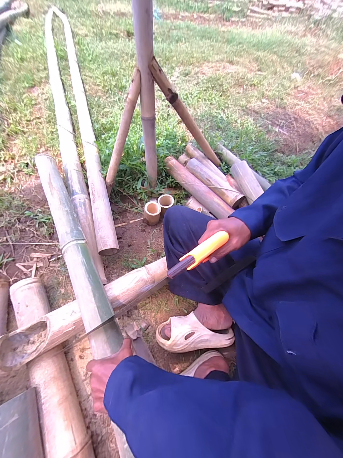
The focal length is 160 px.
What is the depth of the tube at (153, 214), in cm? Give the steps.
Opposite edges: (152, 201), (152, 225)
Actual size ≈ 12.3 cm
Apparent size = 225 - 201 = 24 px
Distance from the camera = focal length × actual size / apparent size = 160 × 12.3 / 24 = 82.0 cm
